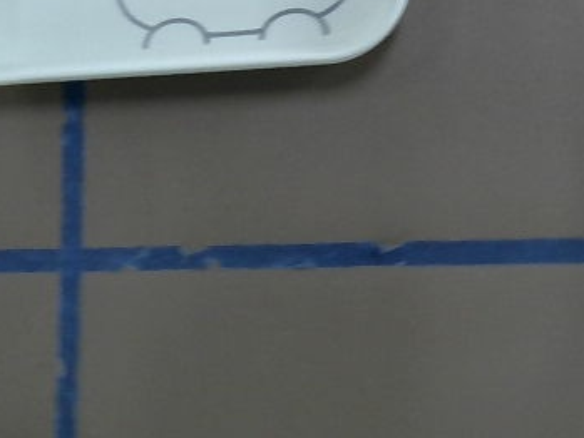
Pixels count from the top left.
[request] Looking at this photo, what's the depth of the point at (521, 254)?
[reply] 299 mm
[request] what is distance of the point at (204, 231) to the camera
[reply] 323 mm
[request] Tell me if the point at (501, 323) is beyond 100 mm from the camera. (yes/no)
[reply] yes
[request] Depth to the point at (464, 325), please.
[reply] 302 mm
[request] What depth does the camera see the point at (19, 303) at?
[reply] 337 mm
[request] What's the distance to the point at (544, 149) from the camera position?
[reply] 298 mm
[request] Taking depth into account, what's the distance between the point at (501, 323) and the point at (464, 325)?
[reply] 14 mm
